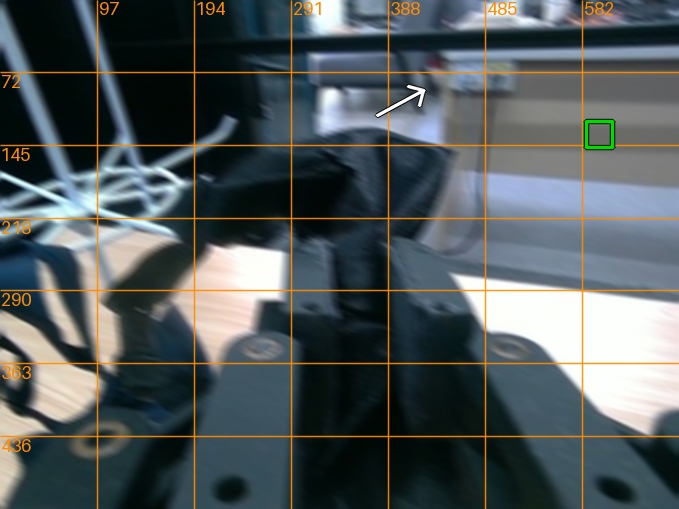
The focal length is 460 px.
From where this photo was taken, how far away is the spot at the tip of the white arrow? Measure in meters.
3.44 metres

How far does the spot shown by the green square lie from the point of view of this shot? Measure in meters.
1.29 metres

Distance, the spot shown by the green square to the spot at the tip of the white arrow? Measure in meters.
2.34 metres

